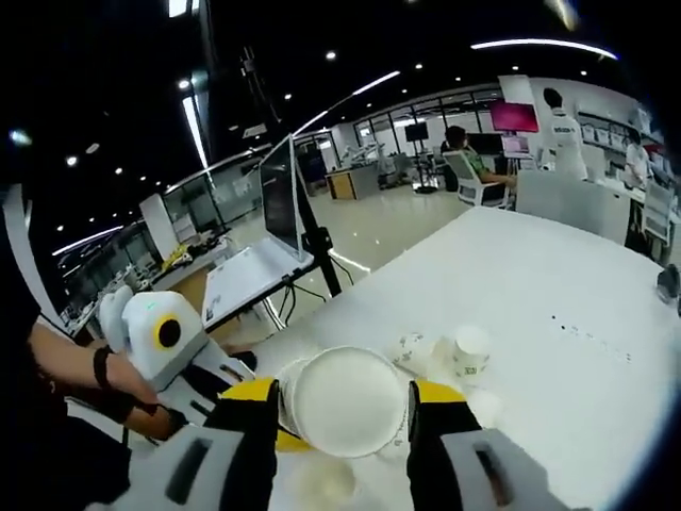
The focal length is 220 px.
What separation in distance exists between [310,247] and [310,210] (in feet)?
0.324

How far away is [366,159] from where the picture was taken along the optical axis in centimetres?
476.1

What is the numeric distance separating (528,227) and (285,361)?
2.927 feet

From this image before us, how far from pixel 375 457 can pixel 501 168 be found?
404.6 cm

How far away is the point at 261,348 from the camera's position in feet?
1.574

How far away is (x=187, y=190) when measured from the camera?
441.7cm

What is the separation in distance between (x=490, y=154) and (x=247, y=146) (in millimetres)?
5417

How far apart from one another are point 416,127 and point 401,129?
179.5 cm

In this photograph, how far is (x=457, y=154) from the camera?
1479 mm

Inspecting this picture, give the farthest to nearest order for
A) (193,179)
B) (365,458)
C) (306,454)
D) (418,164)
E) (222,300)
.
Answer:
1. (193,179)
2. (418,164)
3. (222,300)
4. (306,454)
5. (365,458)

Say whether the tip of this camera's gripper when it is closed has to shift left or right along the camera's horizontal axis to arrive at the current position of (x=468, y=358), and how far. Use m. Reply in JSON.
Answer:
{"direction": "right", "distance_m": 0.153}

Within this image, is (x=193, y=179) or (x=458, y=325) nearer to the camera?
(x=458, y=325)

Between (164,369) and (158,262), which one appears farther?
(158,262)

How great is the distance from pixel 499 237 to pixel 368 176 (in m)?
4.342

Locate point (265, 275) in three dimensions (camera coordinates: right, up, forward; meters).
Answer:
(-0.162, -0.006, 0.452)

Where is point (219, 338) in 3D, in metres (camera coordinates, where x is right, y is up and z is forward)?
(-1.024, -0.548, 1.609)

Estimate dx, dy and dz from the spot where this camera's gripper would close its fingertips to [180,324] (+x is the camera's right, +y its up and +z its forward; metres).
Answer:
(-0.136, 0.016, 0.008)

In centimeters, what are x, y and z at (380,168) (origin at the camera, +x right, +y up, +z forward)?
(87.6, 238.7, 469.2)

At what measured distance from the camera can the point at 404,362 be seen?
31.2 centimetres

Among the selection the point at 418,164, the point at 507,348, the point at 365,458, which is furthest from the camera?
the point at 418,164

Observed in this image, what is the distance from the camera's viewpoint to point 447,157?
164.8 cm

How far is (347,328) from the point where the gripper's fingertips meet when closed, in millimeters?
346

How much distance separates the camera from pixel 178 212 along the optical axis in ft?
14.587

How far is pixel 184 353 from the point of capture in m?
0.140

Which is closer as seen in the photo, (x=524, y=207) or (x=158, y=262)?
(x=524, y=207)

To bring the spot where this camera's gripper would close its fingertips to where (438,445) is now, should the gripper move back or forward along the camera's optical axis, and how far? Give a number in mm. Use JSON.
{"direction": "back", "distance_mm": 79}

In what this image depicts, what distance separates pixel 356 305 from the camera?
0.529m
